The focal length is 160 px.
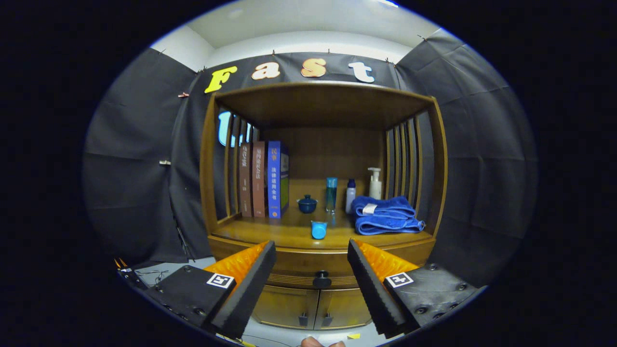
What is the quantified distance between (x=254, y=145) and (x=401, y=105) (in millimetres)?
448

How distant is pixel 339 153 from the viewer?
24.77 inches

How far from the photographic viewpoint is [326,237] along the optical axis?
0.345 metres

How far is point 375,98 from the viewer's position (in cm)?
30.3

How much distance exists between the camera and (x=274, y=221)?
1.473ft

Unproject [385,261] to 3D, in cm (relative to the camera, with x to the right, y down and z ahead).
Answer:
(5.4, 6.9, 9.2)

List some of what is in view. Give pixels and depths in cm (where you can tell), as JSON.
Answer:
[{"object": "tabletop", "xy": [289, 235], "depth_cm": 35.2}, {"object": "small blue cup", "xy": [318, 230], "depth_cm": 33.9}, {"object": "wooden cabinet", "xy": [438, 159], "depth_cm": 27.1}, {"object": "dark round knob", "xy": [321, 279]}]

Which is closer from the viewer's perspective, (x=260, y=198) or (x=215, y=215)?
(x=215, y=215)

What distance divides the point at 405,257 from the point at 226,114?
50.18 inches

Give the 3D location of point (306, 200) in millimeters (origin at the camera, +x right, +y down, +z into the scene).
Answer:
(-19, 80, 538)

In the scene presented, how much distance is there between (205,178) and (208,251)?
3.760 feet

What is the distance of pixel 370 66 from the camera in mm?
914

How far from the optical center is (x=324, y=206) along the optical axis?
24.69 inches

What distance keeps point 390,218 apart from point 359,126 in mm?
422

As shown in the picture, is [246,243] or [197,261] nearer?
[246,243]

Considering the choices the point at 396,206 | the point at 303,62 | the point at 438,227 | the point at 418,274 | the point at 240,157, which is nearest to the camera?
the point at 418,274

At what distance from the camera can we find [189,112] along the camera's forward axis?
0.894 metres

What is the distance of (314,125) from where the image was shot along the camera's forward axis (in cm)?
57.9
